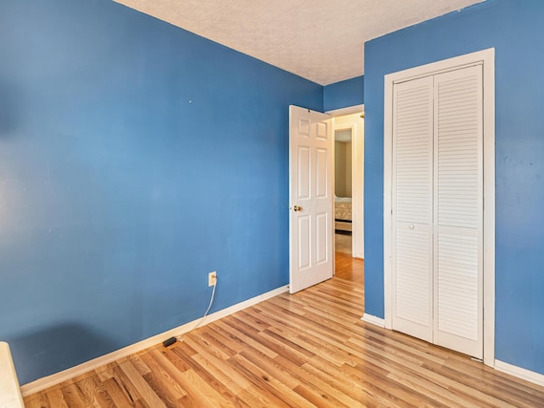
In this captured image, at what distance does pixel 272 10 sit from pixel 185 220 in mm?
1724

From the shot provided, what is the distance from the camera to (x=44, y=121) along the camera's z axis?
183 centimetres

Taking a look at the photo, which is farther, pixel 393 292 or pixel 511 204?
pixel 393 292

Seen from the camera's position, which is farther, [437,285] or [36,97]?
[437,285]

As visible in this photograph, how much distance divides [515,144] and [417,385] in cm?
165

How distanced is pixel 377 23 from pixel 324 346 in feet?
8.23

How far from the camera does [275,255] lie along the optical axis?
3301 millimetres

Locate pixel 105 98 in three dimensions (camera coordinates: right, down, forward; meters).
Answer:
(-1.13, -0.71, 2.06)

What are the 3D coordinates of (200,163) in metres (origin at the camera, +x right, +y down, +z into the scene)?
(-0.62, -0.35, 2.60)

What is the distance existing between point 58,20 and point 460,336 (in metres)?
3.40

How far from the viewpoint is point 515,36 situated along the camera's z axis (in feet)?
6.14

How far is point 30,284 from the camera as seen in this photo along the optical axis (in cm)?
181

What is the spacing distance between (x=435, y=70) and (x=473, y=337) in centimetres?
196

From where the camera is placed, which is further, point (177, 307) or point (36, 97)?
point (177, 307)

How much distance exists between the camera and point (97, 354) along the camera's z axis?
207cm

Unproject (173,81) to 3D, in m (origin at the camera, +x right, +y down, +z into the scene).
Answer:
(-0.78, -0.97, 2.40)

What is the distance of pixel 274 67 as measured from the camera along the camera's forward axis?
3176 millimetres

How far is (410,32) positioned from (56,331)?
3.27 metres

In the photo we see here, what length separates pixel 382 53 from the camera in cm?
249

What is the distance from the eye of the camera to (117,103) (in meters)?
2.12

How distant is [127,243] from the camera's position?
7.20 feet
